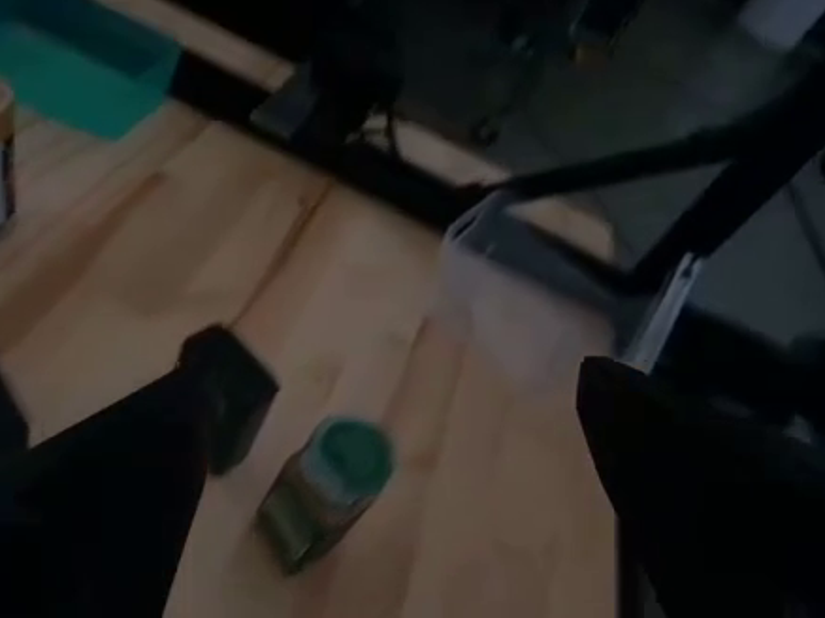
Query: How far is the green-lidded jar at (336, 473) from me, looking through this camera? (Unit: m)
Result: 0.296
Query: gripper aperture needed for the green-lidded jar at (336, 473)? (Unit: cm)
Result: 4.5
